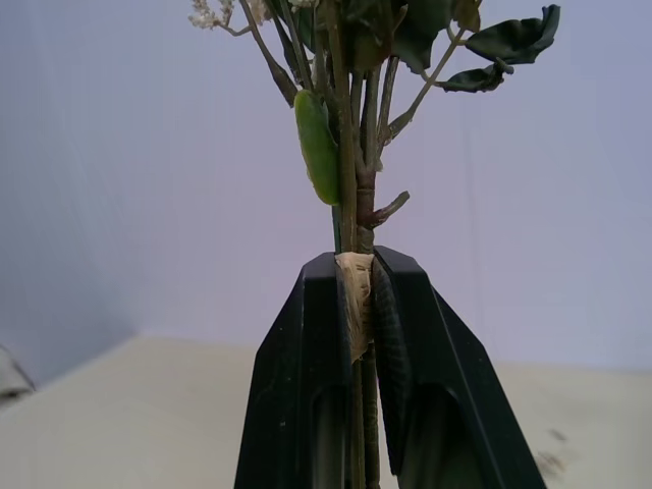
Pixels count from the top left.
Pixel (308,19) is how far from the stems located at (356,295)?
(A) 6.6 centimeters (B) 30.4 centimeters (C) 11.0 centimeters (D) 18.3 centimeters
(A)
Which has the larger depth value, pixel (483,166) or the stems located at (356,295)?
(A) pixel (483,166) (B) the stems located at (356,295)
(A)
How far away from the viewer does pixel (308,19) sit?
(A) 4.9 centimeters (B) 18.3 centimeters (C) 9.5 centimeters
(C)
